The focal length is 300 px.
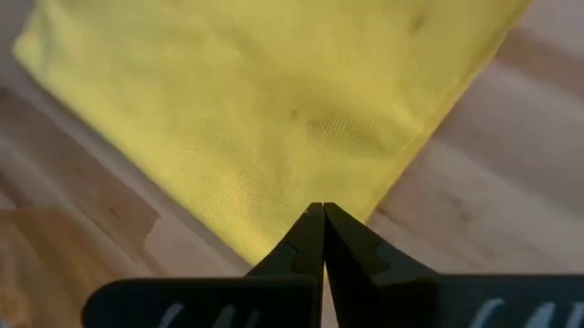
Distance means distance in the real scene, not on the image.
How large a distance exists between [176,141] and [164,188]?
0.034m

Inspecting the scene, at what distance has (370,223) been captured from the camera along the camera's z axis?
16.1 centimetres

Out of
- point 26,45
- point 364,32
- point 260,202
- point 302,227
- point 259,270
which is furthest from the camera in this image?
point 26,45

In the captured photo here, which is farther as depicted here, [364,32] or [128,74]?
[128,74]

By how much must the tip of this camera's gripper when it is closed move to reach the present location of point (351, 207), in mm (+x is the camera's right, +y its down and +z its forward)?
(19, 4, 55)

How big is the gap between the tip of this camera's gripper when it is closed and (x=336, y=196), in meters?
0.059

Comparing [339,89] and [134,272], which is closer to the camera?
[339,89]

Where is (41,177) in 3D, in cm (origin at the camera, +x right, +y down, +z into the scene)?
(-21.8, 0.9, 25.0)

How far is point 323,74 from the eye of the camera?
0.554ft

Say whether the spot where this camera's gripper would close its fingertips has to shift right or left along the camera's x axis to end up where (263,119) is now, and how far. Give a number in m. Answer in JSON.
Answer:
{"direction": "left", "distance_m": 0.031}

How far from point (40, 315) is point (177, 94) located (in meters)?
0.155

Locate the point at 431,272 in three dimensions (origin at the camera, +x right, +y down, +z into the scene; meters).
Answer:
(0.027, 0.022, 0.061)

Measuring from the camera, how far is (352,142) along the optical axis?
0.164m

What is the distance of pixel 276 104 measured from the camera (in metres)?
0.178

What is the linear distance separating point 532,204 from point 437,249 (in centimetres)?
4.7

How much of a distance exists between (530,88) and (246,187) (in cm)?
15.6

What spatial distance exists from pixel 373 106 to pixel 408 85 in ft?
0.066

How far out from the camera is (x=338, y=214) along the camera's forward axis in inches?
3.72

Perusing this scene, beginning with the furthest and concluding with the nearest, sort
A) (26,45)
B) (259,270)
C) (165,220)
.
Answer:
1. (26,45)
2. (165,220)
3. (259,270)

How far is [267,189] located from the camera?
0.181 meters

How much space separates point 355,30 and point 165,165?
15.1 centimetres

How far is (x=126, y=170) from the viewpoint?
0.717 feet

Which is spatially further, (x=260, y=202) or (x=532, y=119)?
(x=260, y=202)

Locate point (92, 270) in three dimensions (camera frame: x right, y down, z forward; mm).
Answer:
(-153, 78, 219)

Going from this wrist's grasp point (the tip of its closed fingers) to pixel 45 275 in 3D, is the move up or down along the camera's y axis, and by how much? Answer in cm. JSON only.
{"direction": "down", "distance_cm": 5.3}

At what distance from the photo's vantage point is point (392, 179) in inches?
6.19

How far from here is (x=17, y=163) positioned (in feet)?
0.851
